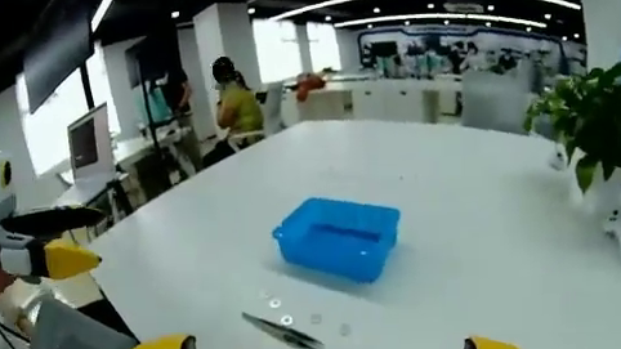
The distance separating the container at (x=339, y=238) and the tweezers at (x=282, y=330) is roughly 15.4 cm.
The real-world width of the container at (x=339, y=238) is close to 17.0 cm.
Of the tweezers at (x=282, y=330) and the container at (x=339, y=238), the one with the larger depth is the container.
